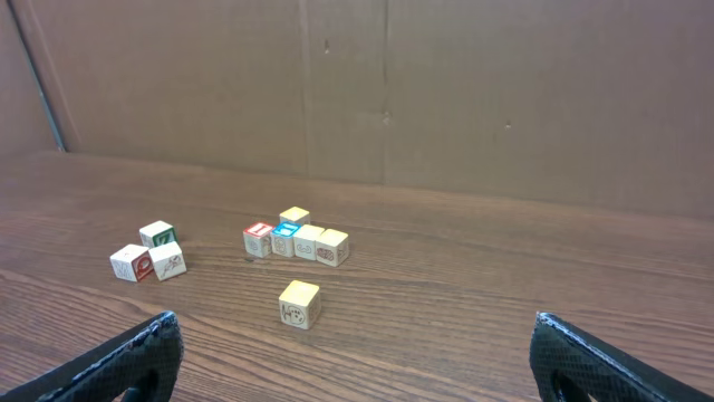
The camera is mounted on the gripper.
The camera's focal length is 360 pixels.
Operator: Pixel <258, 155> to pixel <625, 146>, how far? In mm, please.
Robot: 605 mm or so.
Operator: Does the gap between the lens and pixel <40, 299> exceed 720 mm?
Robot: No
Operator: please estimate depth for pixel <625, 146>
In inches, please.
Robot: 19.9 in, roughly.
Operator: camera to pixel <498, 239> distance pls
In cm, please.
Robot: Somewhere near 47.9 cm.
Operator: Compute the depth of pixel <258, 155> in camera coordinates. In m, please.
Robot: I'd estimate 0.709 m.
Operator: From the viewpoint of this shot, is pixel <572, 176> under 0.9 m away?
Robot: Yes
